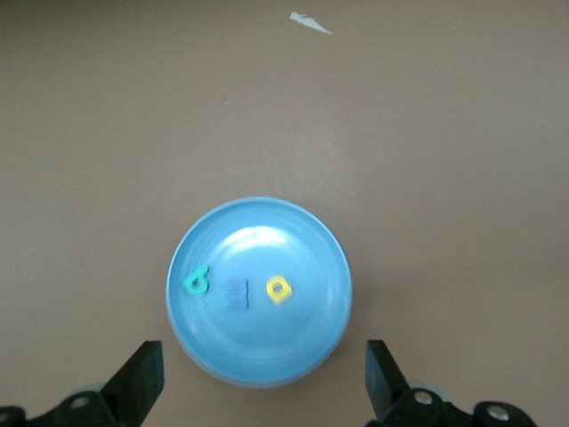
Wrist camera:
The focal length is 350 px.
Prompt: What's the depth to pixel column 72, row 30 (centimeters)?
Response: 41.2 centimeters

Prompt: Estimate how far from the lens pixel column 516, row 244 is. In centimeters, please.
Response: 39.1 centimeters

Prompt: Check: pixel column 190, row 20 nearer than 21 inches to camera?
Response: yes

